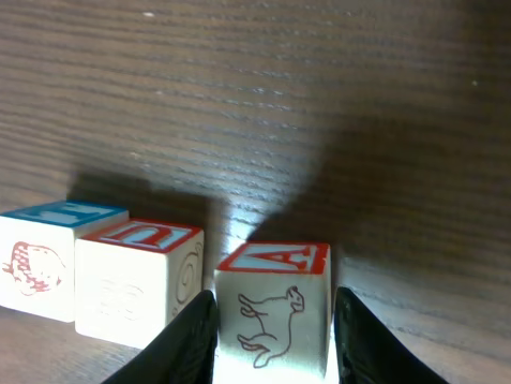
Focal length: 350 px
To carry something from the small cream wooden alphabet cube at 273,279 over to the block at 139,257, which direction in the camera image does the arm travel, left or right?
left
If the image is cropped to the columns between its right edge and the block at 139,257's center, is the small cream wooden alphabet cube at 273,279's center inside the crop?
yes
